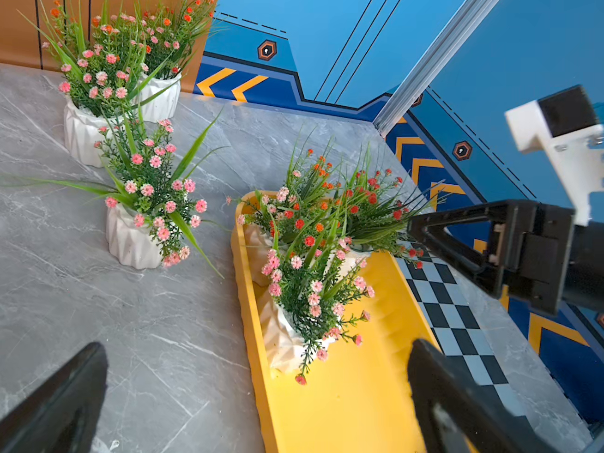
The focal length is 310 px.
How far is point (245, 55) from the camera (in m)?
0.67
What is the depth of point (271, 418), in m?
0.28
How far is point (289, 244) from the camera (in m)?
0.31
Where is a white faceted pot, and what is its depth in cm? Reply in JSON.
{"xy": [135, 249], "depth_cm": 35.2}
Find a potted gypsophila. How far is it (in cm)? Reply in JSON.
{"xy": [304, 320], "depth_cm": 30.7}
